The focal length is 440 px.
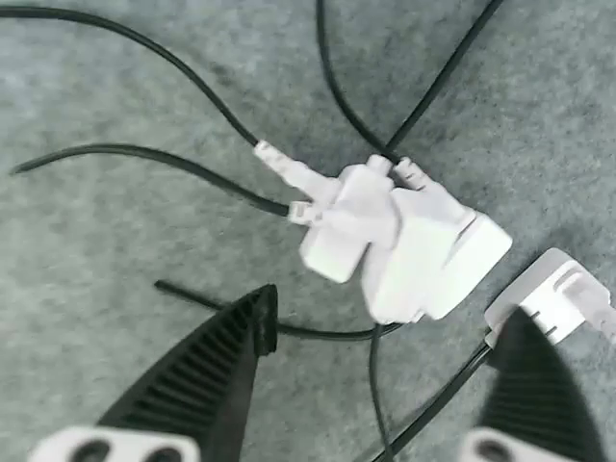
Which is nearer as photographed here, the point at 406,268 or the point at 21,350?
the point at 406,268

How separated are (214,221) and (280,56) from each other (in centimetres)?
8.0

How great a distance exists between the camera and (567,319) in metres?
0.205

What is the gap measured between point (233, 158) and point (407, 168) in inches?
3.06

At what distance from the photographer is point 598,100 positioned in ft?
0.651

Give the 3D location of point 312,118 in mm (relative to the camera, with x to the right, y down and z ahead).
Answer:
(4, -49, 196)

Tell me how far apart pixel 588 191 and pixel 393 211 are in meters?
0.112

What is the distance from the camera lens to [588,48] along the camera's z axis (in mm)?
193

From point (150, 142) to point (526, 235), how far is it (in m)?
0.182

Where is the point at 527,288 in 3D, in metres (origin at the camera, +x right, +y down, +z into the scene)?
(0.105, 0.029, 0.206)

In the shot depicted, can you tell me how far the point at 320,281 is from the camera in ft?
0.701

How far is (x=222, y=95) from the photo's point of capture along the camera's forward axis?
0.193 metres

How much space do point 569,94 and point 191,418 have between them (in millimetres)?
205

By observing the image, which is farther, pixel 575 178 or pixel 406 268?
pixel 575 178

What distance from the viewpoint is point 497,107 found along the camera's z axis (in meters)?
0.198

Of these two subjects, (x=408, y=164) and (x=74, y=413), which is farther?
(x=74, y=413)

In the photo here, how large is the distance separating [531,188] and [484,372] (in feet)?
0.317

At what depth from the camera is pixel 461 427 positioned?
0.233 metres

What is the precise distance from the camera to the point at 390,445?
23.3cm

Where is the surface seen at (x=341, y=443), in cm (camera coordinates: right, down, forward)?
(2.0, 11.5, 23.3)

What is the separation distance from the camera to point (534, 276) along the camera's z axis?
206 millimetres
